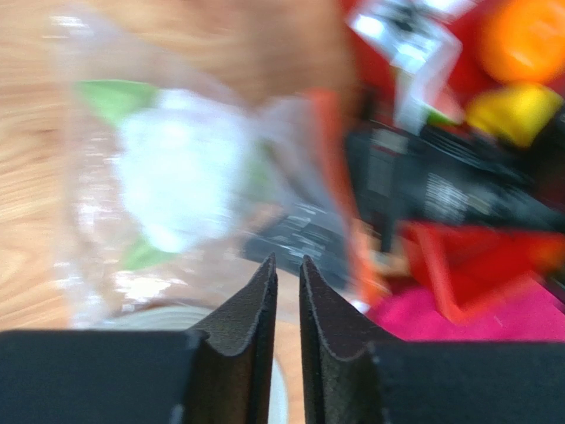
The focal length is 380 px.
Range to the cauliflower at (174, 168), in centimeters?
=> 31.2 centimeters.
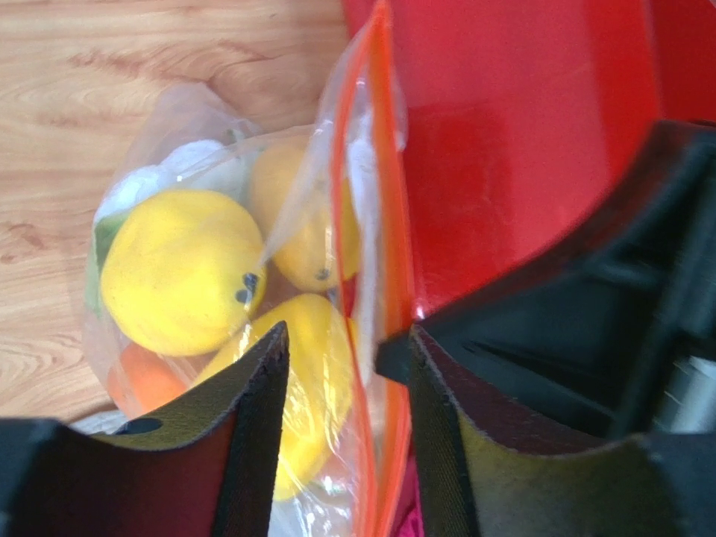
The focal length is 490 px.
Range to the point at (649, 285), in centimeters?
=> 12.5 centimeters.
